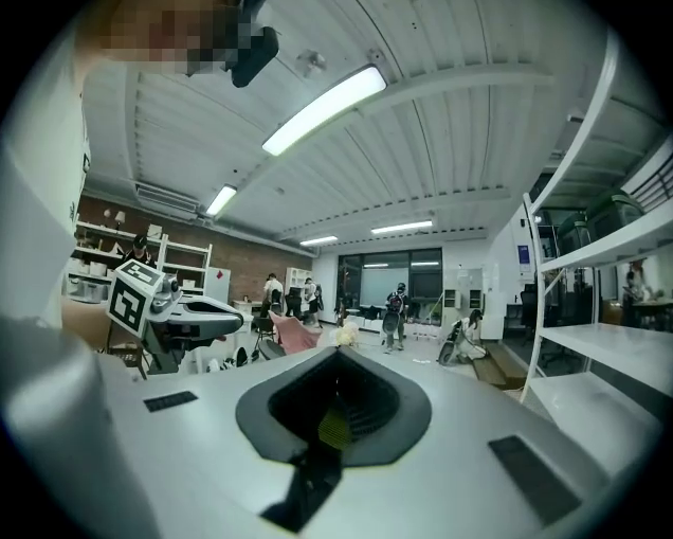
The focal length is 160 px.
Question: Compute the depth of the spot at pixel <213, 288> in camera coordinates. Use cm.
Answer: 301.1 cm

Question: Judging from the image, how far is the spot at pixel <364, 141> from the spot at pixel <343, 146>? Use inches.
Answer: 10.2 in

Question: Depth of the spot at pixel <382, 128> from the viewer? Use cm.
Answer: 132.2 cm

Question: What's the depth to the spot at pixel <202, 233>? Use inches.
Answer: 130.2 in

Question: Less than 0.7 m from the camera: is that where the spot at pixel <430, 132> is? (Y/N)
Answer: N

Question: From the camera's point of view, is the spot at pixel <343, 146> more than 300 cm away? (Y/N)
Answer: N

